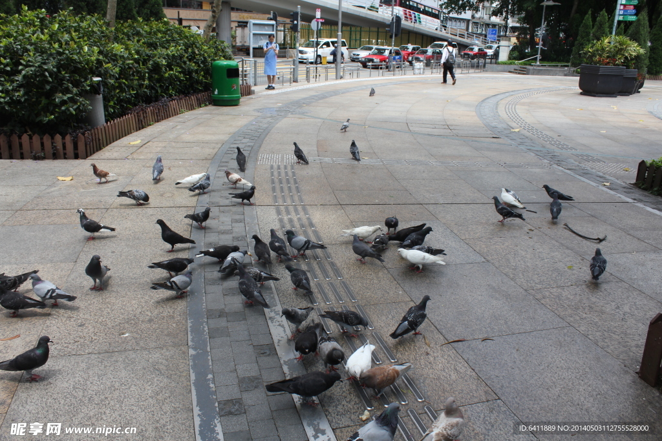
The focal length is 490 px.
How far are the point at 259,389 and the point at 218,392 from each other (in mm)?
314

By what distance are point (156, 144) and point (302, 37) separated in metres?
50.0

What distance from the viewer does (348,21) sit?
54938 mm

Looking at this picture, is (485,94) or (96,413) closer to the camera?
(96,413)

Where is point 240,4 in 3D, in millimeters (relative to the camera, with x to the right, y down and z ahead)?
(-7484, -17919, 40594)

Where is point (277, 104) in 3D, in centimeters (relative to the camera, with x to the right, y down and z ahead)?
(-191, -411, 1727)

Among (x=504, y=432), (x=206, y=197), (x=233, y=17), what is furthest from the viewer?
(x=233, y=17)

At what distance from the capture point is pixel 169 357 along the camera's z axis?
4160 millimetres

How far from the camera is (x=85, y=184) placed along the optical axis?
8469mm

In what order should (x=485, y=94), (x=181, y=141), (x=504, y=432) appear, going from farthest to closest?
(x=485, y=94) → (x=181, y=141) → (x=504, y=432)

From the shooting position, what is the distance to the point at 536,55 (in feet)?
145

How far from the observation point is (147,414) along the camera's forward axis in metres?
3.54

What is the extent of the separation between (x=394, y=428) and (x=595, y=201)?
7.08 metres

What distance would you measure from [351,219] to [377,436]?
4.39 metres

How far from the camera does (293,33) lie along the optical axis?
48812mm

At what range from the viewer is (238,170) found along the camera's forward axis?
9430 mm

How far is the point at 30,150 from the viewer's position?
9.95 meters

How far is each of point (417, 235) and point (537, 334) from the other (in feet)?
6.52

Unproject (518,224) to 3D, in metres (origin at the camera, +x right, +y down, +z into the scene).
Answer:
(2.87, 0.06, 7.50)

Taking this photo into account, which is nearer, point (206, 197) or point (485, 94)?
point (206, 197)

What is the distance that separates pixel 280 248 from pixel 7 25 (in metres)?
9.33

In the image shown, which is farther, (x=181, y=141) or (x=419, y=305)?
(x=181, y=141)

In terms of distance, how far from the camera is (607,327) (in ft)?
15.9
